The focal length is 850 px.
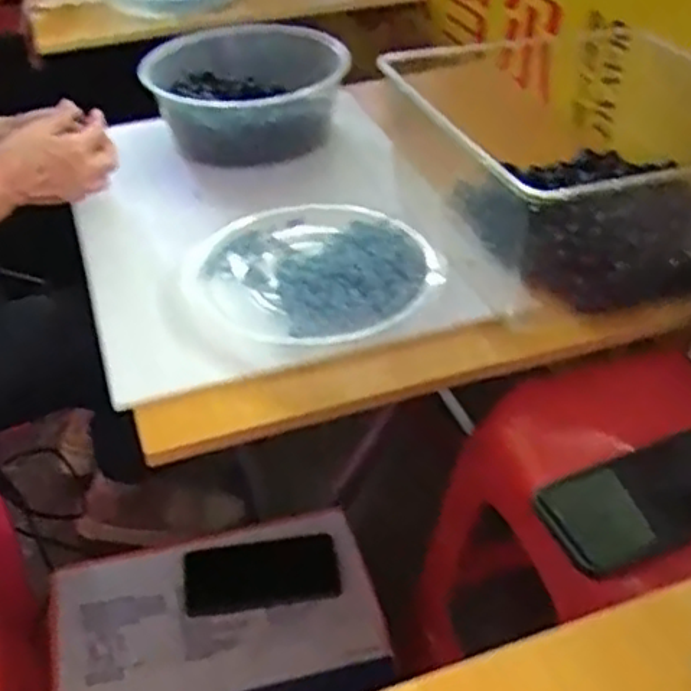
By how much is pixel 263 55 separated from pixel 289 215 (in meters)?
0.285

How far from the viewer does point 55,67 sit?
48.90 inches

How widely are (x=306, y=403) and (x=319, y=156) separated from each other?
46.3cm

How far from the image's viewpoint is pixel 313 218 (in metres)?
0.886

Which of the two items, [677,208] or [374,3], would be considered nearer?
[677,208]

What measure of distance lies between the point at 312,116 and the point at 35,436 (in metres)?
0.614

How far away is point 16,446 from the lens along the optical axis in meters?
1.193

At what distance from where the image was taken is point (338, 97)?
0.997m

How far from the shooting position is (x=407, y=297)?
767 mm

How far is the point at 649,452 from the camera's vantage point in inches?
25.76

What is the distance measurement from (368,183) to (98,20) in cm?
49.1

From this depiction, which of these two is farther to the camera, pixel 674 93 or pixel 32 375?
pixel 674 93

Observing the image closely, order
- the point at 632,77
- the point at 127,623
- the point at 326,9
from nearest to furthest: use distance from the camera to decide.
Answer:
the point at 127,623 → the point at 632,77 → the point at 326,9

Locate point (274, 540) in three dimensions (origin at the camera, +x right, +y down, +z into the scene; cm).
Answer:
(-8.0, 22.0, 95.4)

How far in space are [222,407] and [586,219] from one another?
403 millimetres

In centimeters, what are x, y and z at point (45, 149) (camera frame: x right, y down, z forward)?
(-28.6, -18.7, 80.1)

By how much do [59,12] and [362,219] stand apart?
699 millimetres

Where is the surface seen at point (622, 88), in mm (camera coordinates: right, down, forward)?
(317, -294, 984)

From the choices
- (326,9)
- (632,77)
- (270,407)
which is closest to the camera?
(270,407)

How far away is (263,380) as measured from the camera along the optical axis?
690mm

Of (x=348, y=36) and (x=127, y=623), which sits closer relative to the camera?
(x=127, y=623)

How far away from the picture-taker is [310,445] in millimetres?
1229

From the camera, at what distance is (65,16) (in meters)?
1.242
